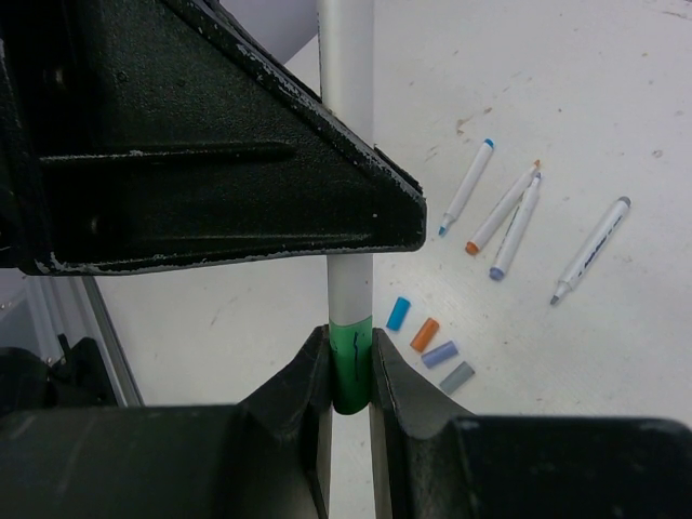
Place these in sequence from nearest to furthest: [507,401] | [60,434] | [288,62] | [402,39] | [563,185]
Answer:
[60,434]
[507,401]
[563,185]
[402,39]
[288,62]

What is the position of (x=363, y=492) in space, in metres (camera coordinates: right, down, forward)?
(0.007, 0.186, 0.348)

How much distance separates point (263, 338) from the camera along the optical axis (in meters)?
0.44

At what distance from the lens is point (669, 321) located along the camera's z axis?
1.039 ft

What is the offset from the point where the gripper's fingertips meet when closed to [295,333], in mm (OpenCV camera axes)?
(-58, 50, 281)

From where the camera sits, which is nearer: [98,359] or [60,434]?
[60,434]

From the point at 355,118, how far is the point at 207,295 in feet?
1.45

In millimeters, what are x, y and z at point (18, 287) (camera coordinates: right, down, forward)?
(-505, 31, 631)

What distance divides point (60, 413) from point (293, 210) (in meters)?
0.07

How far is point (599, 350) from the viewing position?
1.071 feet

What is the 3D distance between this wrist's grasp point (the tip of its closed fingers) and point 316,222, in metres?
0.06

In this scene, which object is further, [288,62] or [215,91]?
[288,62]

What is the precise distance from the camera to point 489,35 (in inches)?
19.44

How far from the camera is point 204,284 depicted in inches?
19.79

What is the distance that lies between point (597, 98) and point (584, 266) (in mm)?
182

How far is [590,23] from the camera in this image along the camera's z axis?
0.45 meters

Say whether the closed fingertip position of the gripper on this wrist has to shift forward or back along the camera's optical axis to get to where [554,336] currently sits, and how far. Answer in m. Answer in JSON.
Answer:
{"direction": "forward", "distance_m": 0.193}

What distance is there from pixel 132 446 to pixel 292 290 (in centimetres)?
42.5

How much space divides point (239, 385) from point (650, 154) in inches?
17.39

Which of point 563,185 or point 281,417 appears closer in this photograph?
point 281,417

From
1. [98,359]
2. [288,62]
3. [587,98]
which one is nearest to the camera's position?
[587,98]

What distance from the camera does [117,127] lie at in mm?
88

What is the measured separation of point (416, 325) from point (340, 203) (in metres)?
0.31

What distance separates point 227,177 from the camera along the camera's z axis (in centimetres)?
9.1

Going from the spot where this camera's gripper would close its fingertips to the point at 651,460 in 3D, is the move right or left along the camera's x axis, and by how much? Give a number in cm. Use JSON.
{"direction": "right", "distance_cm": 2.4}

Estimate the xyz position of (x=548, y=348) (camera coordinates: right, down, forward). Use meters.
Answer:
(0.156, 0.066, 0.340)

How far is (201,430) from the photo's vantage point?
3.3 cm
